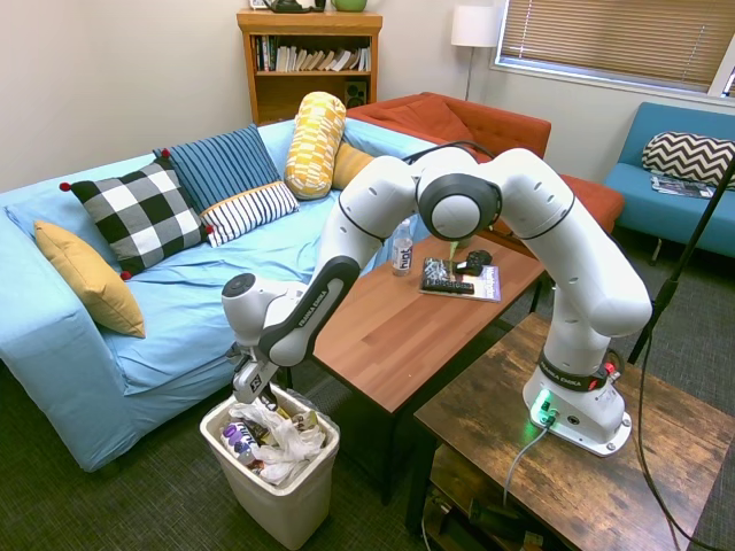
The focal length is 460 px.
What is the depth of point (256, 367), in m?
0.943
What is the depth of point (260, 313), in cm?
87.8
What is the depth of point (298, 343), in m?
0.808
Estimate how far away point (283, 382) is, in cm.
106.7
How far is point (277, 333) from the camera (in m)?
0.805
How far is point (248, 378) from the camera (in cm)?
92.4
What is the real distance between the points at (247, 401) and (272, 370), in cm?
9.0
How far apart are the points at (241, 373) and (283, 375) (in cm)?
15.3
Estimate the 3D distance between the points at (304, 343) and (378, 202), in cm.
28.2
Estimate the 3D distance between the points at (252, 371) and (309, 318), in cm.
22.8
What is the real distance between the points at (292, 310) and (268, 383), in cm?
25.7
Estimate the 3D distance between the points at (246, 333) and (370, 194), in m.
0.375
